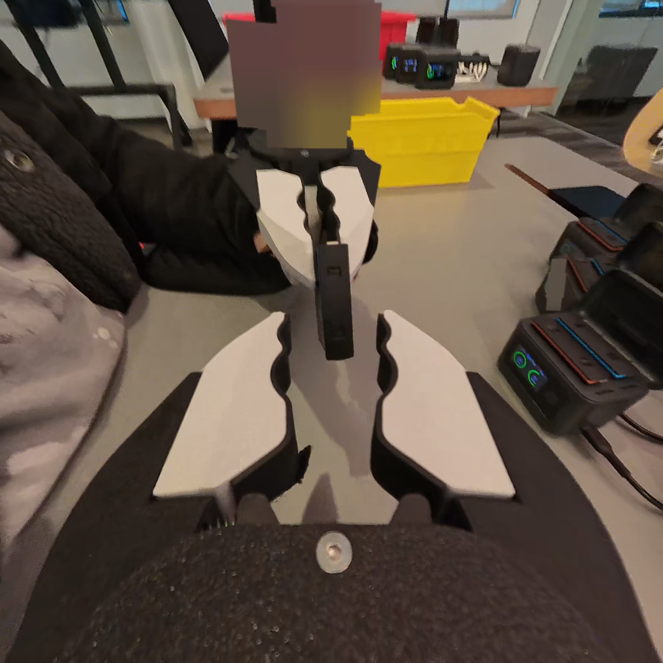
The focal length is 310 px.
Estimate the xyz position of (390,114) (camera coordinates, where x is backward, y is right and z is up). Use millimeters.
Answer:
(-522, 98, 365)

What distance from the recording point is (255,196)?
178 mm

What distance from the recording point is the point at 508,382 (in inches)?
9.88

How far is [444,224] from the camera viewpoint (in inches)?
17.05

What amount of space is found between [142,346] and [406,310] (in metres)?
0.254

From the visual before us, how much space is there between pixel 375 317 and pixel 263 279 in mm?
124

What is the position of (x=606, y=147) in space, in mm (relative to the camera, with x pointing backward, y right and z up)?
(-2686, 2394, 1607)

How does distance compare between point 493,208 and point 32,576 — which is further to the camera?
point 493,208

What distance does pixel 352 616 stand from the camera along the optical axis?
4.2 cm

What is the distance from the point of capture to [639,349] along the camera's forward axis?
0.663 feet

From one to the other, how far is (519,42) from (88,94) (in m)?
4.067

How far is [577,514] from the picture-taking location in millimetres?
57

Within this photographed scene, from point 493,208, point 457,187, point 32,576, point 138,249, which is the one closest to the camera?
point 32,576

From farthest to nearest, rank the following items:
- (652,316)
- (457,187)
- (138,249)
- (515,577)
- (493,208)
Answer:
(457,187) > (493,208) > (138,249) > (652,316) > (515,577)

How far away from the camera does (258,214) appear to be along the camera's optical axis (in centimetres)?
17.0

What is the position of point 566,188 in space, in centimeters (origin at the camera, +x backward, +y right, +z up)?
(-50.6, 38.6, 23.5)

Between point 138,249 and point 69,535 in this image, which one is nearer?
point 69,535

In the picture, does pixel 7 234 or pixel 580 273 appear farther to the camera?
pixel 580 273

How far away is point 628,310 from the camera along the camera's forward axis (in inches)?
8.09

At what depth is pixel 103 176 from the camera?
27.6cm

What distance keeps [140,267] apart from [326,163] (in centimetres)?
25.3

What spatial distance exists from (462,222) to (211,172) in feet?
1.085

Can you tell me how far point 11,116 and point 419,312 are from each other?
353 millimetres
